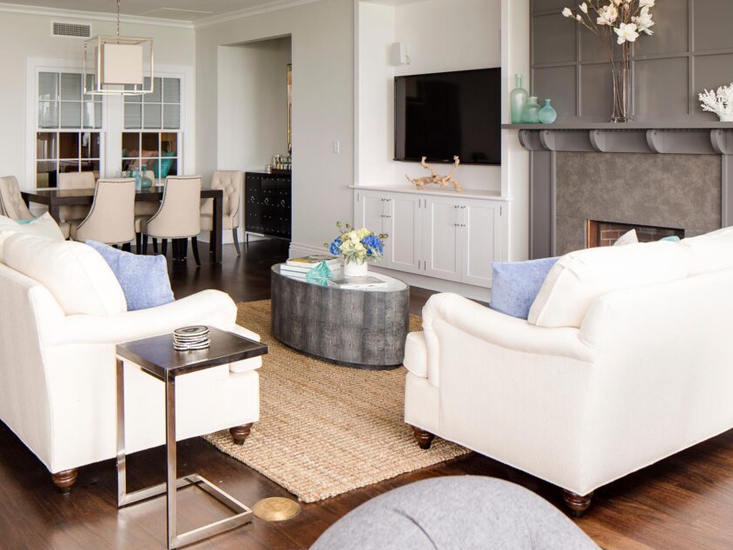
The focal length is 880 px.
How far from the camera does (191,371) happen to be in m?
2.68

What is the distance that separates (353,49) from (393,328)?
4.02 meters

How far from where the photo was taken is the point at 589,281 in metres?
2.94

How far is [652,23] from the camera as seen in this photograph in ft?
18.6

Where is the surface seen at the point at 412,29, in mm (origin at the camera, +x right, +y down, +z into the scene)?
(420, -2232, 7978)

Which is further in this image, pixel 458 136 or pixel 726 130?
pixel 458 136

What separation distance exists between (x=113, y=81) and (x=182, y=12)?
5.67 ft

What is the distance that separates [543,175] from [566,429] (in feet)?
12.6

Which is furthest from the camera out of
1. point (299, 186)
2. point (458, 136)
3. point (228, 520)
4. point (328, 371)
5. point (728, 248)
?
point (299, 186)

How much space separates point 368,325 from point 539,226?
89.4 inches

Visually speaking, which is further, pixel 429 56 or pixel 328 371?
pixel 429 56

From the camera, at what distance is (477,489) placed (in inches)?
40.5

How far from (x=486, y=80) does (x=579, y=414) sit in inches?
185

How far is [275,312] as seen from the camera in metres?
5.29

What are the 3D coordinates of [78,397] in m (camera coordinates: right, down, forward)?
(-1.02, 0.44, 3.08)

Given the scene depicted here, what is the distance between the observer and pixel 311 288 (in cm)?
489

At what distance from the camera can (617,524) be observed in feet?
9.60

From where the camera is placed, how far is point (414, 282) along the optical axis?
766 cm

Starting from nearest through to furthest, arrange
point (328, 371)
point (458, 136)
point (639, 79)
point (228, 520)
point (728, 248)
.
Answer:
point (228, 520), point (728, 248), point (328, 371), point (639, 79), point (458, 136)

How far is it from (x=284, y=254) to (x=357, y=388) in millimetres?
5281

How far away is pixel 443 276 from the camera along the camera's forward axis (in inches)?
284

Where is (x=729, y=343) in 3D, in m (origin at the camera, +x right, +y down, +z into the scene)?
(1.39, 0.26, 3.45)

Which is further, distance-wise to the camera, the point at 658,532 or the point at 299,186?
the point at 299,186
